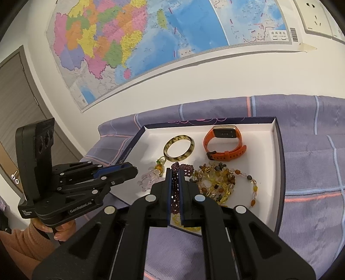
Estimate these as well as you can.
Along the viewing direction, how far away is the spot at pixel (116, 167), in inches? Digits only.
6.7

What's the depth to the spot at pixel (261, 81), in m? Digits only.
0.207

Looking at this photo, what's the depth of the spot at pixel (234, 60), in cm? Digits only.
20.8

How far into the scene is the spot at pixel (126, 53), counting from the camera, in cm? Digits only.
28.4

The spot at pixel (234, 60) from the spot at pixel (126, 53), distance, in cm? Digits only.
26.8

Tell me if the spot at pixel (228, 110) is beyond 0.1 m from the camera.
Yes.

